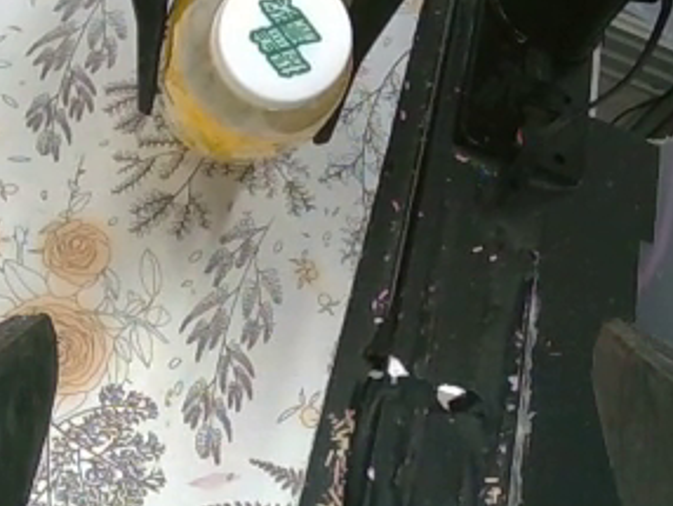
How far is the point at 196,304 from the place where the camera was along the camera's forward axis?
0.379m

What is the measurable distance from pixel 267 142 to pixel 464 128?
0.704 feet

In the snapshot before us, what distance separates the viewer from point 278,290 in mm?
394

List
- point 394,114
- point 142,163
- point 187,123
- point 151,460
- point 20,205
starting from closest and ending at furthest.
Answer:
point 187,123 < point 151,460 < point 20,205 < point 142,163 < point 394,114

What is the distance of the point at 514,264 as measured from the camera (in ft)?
1.447

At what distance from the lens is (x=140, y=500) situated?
339 millimetres

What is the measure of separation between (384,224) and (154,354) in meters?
0.125

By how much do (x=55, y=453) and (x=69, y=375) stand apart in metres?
0.030

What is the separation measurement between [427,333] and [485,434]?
0.166 feet

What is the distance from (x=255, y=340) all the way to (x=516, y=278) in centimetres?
13.4

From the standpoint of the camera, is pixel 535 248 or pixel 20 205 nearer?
pixel 20 205

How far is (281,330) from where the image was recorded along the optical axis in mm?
385

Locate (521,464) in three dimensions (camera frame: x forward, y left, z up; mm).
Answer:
(394, -78, -90)

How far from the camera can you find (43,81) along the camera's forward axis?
15.74 inches

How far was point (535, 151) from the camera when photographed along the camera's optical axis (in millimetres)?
459

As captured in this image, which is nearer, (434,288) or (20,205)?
(20,205)

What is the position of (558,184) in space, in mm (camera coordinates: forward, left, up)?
(467, -112, 35)

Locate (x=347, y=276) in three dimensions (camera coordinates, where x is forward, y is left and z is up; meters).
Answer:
(0.408, -0.005, -0.010)

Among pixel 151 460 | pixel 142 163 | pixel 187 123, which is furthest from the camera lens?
pixel 142 163

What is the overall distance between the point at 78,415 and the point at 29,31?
176 millimetres

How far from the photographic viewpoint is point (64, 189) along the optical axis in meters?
0.381

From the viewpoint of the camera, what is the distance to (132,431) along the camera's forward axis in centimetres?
34.8
